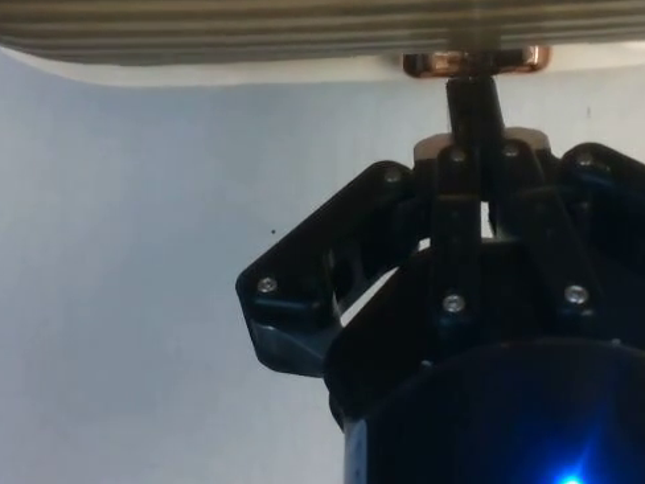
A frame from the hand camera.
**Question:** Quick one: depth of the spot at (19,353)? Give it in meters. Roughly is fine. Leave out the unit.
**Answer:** 0.50

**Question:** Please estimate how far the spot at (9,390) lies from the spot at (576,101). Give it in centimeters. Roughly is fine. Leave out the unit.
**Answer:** 38

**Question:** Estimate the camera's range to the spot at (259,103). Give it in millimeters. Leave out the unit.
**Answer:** 412

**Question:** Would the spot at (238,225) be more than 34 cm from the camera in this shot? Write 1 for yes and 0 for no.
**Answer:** 1

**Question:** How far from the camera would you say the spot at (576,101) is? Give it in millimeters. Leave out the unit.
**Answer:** 393

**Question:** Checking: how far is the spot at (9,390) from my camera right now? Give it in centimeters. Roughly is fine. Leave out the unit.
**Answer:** 51

